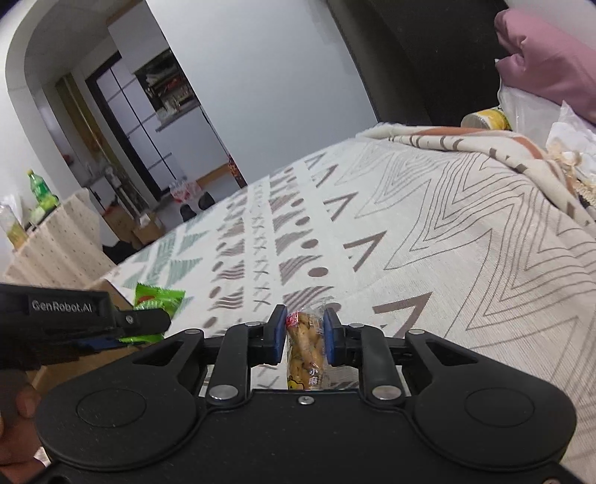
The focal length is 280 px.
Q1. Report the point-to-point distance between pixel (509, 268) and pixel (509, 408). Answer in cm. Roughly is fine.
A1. 13 centimetres

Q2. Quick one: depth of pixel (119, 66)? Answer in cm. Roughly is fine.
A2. 211 centimetres

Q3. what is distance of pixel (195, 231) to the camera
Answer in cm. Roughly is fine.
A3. 47 centimetres

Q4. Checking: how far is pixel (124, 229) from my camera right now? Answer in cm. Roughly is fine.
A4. 185 centimetres

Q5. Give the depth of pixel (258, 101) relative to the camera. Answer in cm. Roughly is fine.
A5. 122 centimetres

